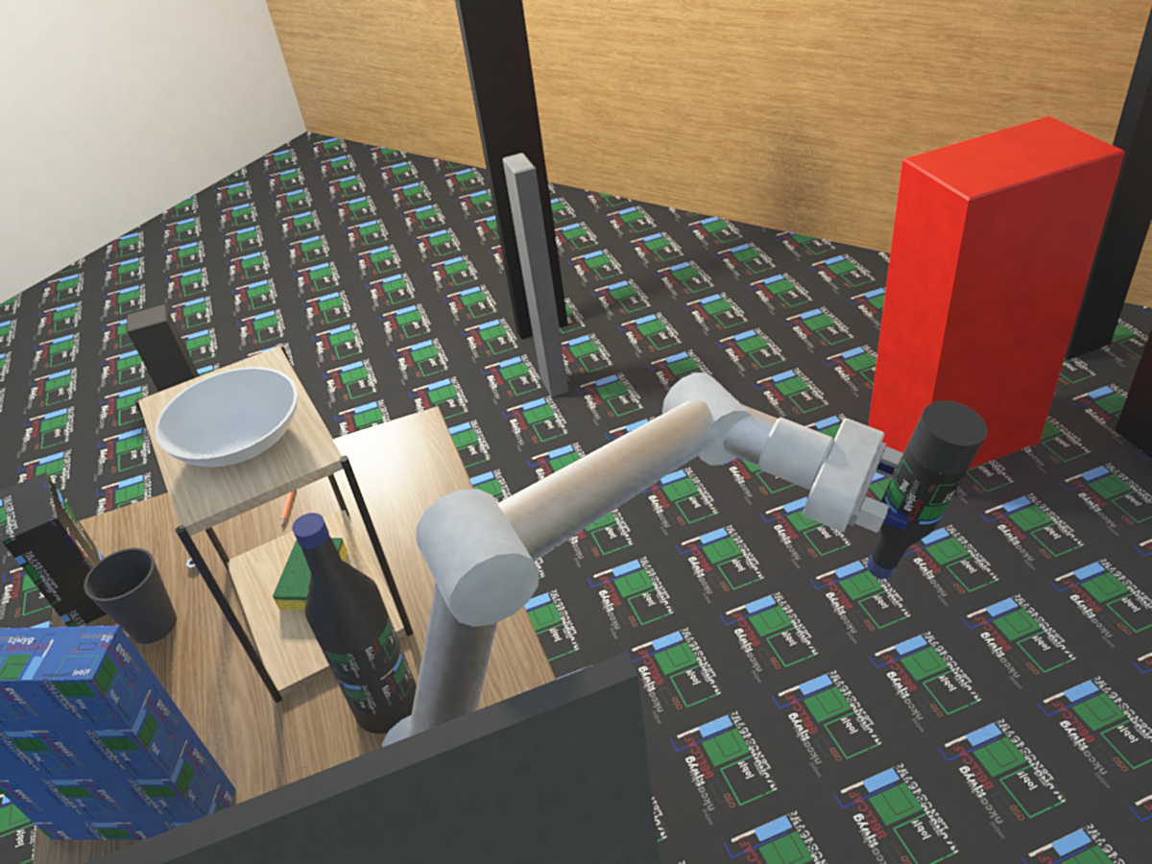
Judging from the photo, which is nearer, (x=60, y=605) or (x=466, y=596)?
(x=466, y=596)

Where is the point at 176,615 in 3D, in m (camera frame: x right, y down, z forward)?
(-0.512, 0.236, 1.191)

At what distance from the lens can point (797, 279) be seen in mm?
3148

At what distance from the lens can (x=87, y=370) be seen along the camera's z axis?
3217 mm

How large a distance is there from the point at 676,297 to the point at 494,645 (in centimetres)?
220.9

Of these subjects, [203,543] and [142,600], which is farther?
[203,543]

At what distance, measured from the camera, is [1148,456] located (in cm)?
237.0

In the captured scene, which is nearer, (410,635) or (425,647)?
(425,647)

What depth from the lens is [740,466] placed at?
250.9 cm

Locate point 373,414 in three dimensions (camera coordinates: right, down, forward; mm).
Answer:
(-621, -55, 2855)

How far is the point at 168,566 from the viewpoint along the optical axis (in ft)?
4.144

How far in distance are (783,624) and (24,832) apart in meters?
1.677

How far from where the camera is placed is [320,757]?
1.019 metres

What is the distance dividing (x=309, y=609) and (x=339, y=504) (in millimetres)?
376

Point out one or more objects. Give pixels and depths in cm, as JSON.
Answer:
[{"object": "box", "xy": [98, 739], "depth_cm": 83.5}, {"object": "bottle", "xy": [354, 632], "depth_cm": 91.7}]

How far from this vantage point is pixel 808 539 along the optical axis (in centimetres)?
229.2

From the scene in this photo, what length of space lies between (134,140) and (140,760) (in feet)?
12.113

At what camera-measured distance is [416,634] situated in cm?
113.1
